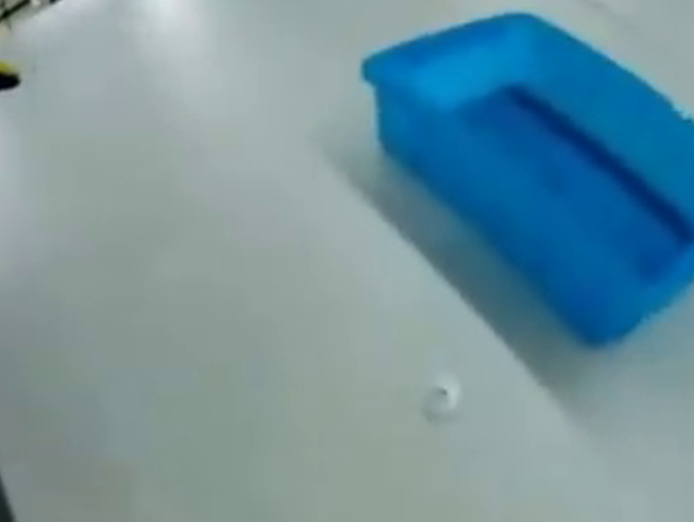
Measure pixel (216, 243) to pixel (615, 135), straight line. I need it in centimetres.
21.8 centimeters.
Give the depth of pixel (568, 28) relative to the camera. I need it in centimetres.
33.8 centimeters.
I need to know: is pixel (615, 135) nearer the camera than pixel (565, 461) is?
No.
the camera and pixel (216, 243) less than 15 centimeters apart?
No.
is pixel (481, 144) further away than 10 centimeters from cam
Yes.
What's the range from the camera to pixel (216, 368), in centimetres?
18.9 centimeters.
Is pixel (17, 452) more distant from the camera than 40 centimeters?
No.
